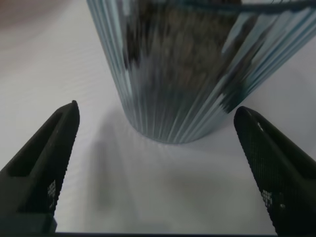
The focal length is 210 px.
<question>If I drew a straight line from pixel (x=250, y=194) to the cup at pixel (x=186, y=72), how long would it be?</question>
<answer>10.3 centimetres</answer>
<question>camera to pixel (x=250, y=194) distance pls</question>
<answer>13.4 centimetres</answer>
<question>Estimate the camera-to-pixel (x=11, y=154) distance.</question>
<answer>12.9 centimetres</answer>
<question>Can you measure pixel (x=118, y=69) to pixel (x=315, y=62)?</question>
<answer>17.5 centimetres</answer>
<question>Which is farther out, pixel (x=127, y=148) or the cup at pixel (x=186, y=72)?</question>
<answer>pixel (x=127, y=148)</answer>
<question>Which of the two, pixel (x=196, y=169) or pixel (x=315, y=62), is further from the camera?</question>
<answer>pixel (x=315, y=62)</answer>
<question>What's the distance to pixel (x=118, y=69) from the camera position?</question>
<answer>8.3 centimetres</answer>
